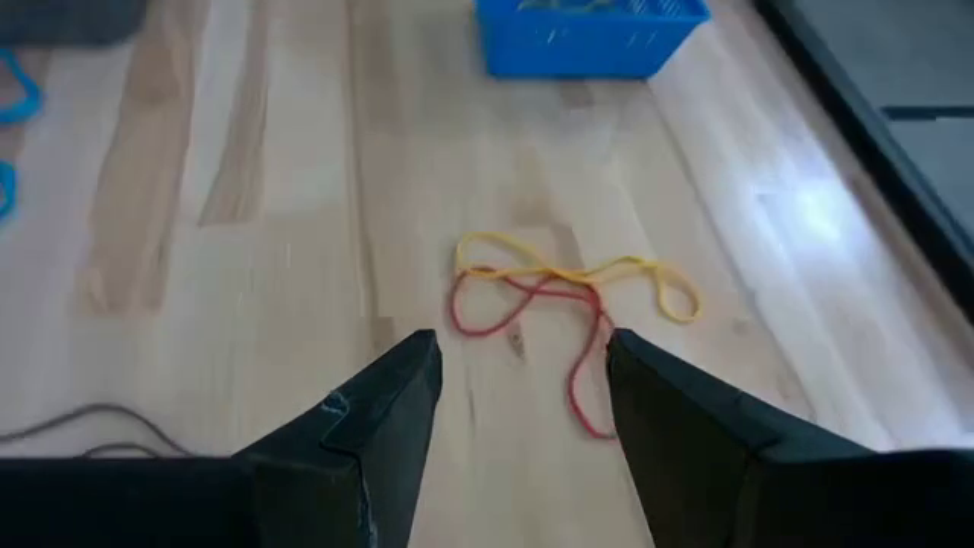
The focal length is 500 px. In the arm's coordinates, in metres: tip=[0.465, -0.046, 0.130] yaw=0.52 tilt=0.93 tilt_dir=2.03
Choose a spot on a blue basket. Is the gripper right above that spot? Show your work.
Blue basket: pixel (603, 38)
Spot straight below the gripper: (480, 472)
Offset right in the picture ≈ 0.073 m
Offset up in the picture ≈ 0.260 m
Picture right, in the arm's axes = (cos(yaw), sin(yaw)) = (cos(0.52), sin(0.52)) = (0.868, 0.497)
Picture up, in the arm's axes = (-sin(yaw), cos(yaw)) = (-0.497, 0.868)
Move = offset right × picture right + offset up × picture up = 0.073 × (0.868, 0.497) + 0.260 × (-0.497, 0.868) = (-0.066, 0.262) m
Target = tip + move = (0.465, -0.046) + (-0.066, 0.262) = (0.399, 0.216) m
Distance to move = √((-0.066)² + 0.262²) = 0.270 m
Lined up (within 0.02 m)? 0.270 ≥ 0.02, so no
